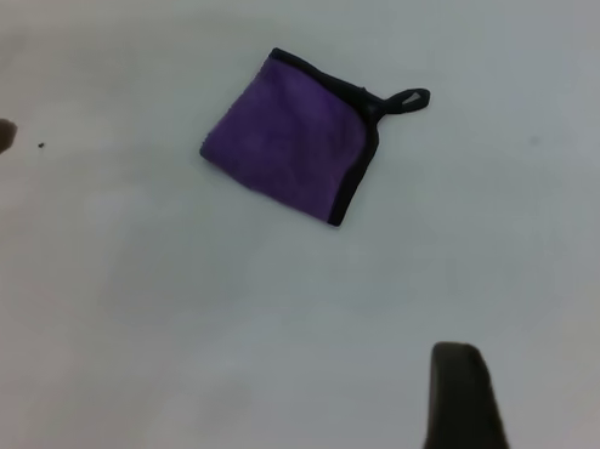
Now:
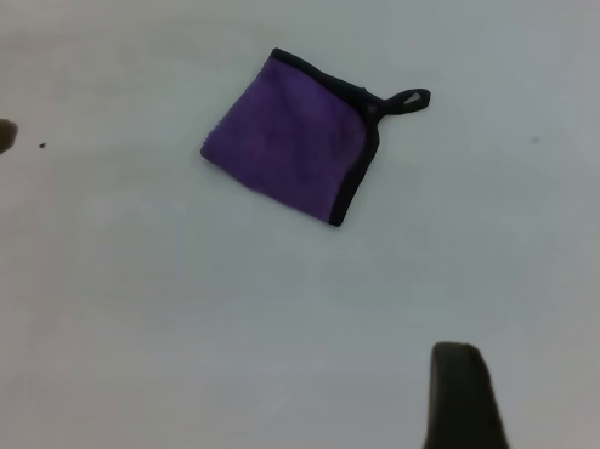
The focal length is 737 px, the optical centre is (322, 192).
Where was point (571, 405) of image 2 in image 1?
[570, 406]
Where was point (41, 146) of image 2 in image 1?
[40, 145]
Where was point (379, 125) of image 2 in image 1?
[379, 125]
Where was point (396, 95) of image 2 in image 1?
[395, 95]
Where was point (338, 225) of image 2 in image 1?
[337, 224]
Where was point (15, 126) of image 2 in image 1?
[14, 126]
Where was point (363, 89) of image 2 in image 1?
[363, 89]
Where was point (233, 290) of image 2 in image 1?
[232, 290]
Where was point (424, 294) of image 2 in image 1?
[423, 294]
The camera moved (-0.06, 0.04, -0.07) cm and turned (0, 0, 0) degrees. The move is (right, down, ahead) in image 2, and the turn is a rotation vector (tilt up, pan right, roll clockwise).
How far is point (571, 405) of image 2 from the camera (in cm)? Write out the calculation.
Same point in image 1: (570, 406)
Lens distortion: small
Corrected for the turn = (570, 406) rotated by (0, 0, 0) degrees = (570, 406)
Parallax in x = 570 − 571 = -1 px, too small to triangulate
Estimated depth ≈ 46.5 cm
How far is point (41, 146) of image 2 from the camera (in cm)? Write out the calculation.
Same point in image 1: (40, 145)
Lens distortion: small
Corrected for the turn = (40, 145) rotated by (0, 0, 0) degrees = (40, 145)
Parallax in x = 40 − 41 = -1 px, too small to triangulate
Estimated depth ≈ 55.3 cm
